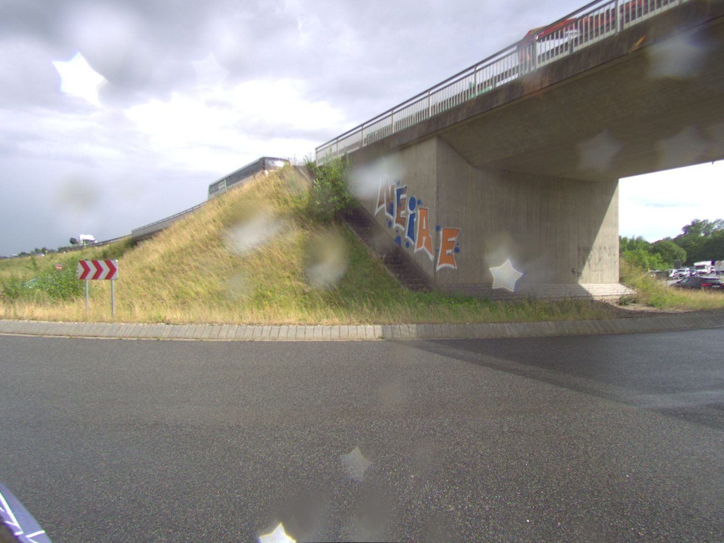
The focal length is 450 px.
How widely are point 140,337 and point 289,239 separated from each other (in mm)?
7645

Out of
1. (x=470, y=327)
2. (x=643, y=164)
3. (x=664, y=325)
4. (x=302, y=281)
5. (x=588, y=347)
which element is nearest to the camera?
(x=588, y=347)

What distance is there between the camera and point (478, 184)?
16.8m

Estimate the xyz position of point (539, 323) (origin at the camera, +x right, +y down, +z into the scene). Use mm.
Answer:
(3983, 1137, 10218)

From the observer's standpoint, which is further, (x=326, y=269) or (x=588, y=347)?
(x=326, y=269)

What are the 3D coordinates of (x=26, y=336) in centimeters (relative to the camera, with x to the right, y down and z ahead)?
(-754, 142, 1006)

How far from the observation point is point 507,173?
1759 cm

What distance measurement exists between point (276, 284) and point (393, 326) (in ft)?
19.1

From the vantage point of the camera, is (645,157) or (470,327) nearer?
(470,327)

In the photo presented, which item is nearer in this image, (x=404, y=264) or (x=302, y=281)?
(x=302, y=281)

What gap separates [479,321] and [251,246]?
9298mm

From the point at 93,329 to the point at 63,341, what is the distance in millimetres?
605

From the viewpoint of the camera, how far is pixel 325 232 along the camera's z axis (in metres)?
16.8

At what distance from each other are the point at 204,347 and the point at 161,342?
1066 mm

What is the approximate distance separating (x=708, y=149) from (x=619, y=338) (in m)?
9.61

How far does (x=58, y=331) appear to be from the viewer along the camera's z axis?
9.95 metres

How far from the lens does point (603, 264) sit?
20.8 meters

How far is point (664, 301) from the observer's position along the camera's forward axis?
1993 centimetres

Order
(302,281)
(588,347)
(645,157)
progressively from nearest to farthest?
(588,347), (302,281), (645,157)

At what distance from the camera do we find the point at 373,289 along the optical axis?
1412 centimetres

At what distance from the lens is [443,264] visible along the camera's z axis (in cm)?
1584

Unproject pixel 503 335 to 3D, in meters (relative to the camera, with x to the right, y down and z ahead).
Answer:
(2.94, 1.29, 9.41)

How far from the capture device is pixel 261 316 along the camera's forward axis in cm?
1038
